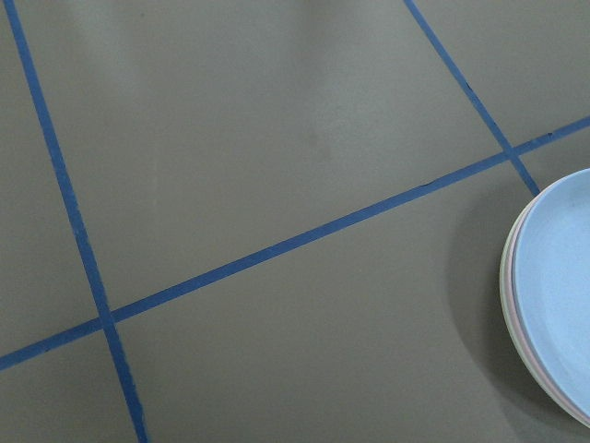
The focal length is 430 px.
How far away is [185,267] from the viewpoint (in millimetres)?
362

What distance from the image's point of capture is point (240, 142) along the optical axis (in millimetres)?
403

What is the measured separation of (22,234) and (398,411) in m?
0.342

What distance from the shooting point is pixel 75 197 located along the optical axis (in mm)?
374

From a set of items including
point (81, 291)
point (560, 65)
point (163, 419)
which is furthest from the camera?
point (560, 65)

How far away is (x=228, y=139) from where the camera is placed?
1.322 feet

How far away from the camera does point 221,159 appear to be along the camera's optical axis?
0.396 metres

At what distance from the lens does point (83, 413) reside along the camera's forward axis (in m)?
0.321

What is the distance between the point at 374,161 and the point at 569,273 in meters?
0.198

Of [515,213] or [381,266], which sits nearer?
[381,266]

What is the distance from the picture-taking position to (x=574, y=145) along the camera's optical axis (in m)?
0.433

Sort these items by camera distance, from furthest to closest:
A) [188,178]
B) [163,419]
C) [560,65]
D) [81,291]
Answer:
[560,65], [188,178], [81,291], [163,419]

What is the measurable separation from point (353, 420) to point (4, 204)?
0.342 metres

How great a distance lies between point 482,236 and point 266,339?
8.50 inches

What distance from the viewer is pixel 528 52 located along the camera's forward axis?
0.467 meters

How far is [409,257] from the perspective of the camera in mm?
381

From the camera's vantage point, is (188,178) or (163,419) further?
(188,178)

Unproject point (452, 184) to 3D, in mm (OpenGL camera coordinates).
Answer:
(149, 38, -408)

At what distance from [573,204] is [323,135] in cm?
23.4

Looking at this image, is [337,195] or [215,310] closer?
[215,310]

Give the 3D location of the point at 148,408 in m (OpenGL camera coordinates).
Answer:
(-0.112, -0.140, -0.326)

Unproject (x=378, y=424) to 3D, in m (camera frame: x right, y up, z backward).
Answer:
(0.065, -0.157, -0.336)

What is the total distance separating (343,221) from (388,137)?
10.0 cm
